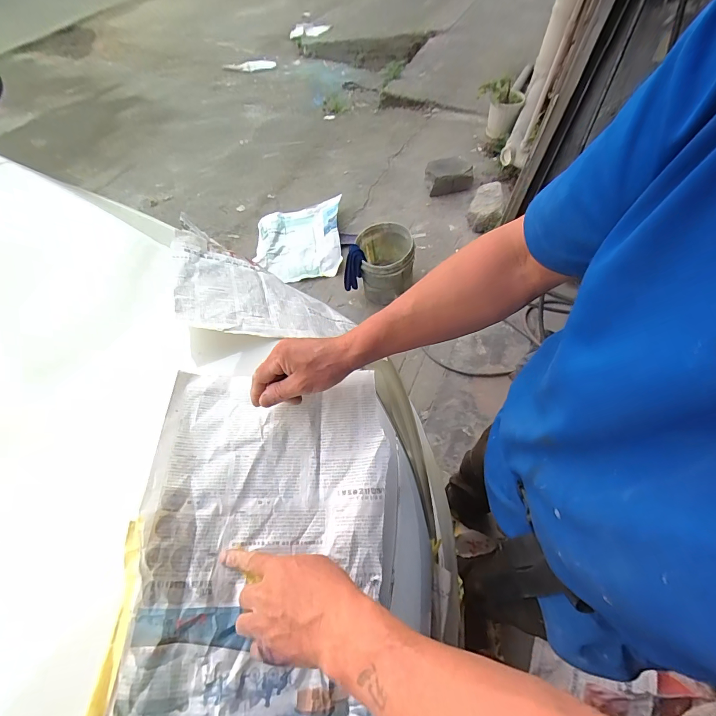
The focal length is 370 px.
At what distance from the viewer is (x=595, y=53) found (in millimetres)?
1165

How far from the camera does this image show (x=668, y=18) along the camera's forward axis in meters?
1.08

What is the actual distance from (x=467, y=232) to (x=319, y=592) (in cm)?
193.5

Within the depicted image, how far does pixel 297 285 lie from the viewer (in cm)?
179.3

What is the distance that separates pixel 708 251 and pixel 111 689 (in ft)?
1.87

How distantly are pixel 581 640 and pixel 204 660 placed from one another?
1.262 feet

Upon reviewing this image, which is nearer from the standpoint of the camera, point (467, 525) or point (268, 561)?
point (268, 561)

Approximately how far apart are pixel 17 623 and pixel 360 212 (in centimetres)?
210.9

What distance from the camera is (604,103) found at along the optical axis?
1221mm

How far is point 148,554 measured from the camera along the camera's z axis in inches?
14.67

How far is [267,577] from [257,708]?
0.376ft

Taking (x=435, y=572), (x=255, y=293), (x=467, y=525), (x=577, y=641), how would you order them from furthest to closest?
(x=467, y=525)
(x=255, y=293)
(x=435, y=572)
(x=577, y=641)

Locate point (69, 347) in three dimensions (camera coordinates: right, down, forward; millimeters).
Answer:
(-717, -25, 913)

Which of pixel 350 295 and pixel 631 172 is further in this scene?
pixel 350 295

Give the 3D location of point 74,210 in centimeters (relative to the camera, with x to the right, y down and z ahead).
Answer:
(-54.3, -28.3, 70.3)

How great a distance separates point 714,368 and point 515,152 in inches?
92.72

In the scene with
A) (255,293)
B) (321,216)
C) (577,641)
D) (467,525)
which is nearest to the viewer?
(577,641)

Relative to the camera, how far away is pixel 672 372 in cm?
20.7

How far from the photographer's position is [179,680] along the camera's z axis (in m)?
0.34

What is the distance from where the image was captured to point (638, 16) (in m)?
1.07

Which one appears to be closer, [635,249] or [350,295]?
[635,249]

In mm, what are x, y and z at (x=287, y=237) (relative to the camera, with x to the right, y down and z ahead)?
(-374, -639, 1951)

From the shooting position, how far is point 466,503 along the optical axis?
1142mm
